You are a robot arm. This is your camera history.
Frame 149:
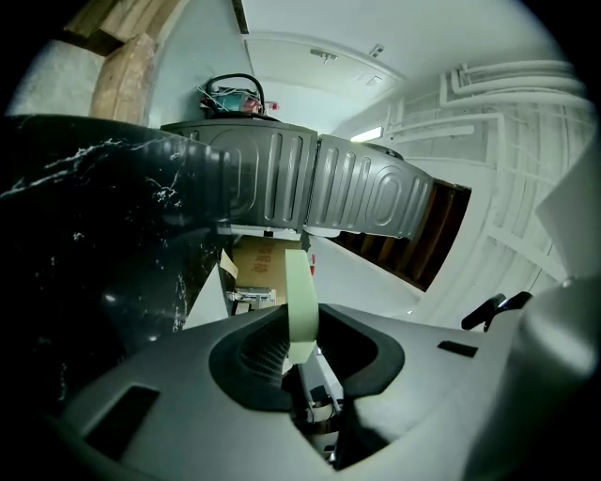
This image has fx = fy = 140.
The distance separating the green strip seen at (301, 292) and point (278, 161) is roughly 66.9 centimeters.
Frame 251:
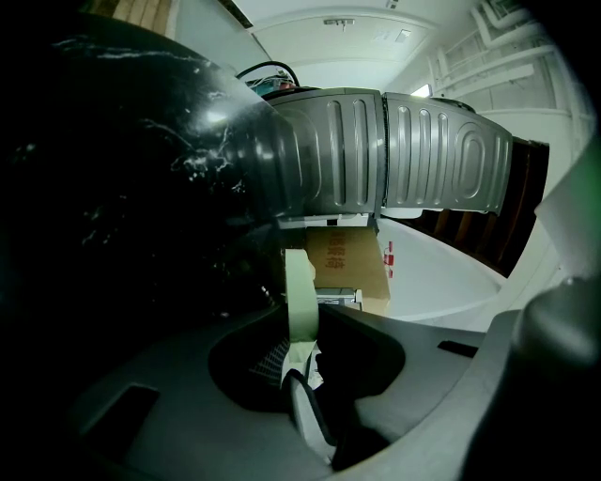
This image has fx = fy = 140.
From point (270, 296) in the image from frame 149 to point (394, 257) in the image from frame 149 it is 186.6 centimeters.
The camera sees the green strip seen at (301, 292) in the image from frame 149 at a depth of 10.1 centimeters.
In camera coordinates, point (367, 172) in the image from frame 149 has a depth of 69.4 centimeters.
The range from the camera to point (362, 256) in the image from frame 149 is 208.8 centimeters.
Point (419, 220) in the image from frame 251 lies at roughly 168.7 centimeters from the camera.
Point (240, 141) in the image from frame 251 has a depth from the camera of 10.0 centimeters.
